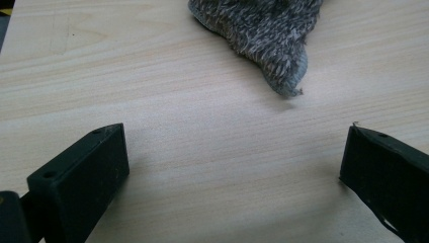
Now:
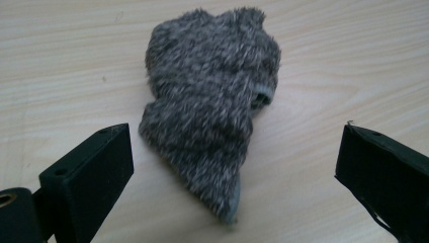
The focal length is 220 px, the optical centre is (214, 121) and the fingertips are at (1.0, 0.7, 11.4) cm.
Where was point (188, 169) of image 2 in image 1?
[247, 30]
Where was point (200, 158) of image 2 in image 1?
[262, 20]
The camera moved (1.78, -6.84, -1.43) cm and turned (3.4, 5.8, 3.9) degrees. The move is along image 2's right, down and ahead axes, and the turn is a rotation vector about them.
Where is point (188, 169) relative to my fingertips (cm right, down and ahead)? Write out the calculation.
Same point in image 1: (247, 30)
Lens distortion: small
Corrected for the turn = (247, 30) rotated by (-3.4, -5.8, -3.9) degrees = (218, 44)
Shift in y = 44 - 169 = -125 px
Pixels from centre = 44 - 121 = -77 px
Depth = (focal length * move down - pixels from centre * move ahead) / shift = (220 * (-6.84) - (-77) * (-1.43)) / (-125) = (-1504.8 - 110.11) / (-125) = -1614.91 / (-125) = 12.9 cm
Right of the camera = (x - centre x) * depth / focal length = (188 - 214) * 12.9 / 220 = -1.5 cm
Down from the camera = (y - centre y) * depth / focal length = (169 - 121) * 12.9 / 220 = 2.8 cm
From the fingertips = (right, down, depth) - fingertips = (-1.5, 2.8, 12.9) - (1.0, 0.7, 11.4) = (-2.5, 2.1, 1.5) cm
Would the fingertips close on that exact spot? no
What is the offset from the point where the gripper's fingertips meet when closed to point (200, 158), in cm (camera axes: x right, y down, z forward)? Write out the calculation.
Same point in image 1: (262, 20)
Lens distortion: small
Corrected for the turn = (262, 20) rotated by (-3.4, -5.8, -3.9) degrees = (232, 35)
Shift in y = 35 - 158 = -123 px
Pixels from centre = 35 - 121 = -86 px
Depth = (focal length * move down - pixels from centre * move ahead) / shift = (220 * (-6.84) - (-86) * (-1.43)) / (-123) = (-1504.8 - 122.98) / (-123) = -1627.78 / (-123) = 13.2 cm
Right of the camera = (x - centre x) * depth / focal length = (200 - 214) * 13.2 / 220 = -0.8 cm
Down from the camera = (y - centre y) * depth / focal length = (158 - 121) * 13.2 / 220 = 2.2 cm
From the fingertips = (right, down, depth) - fingertips = (-0.8, 2.2, 13.2) - (1.0, 0.7, 11.4) = (-1.8, 1.5, 1.8) cm
Would the fingertips close on that exact spot? no
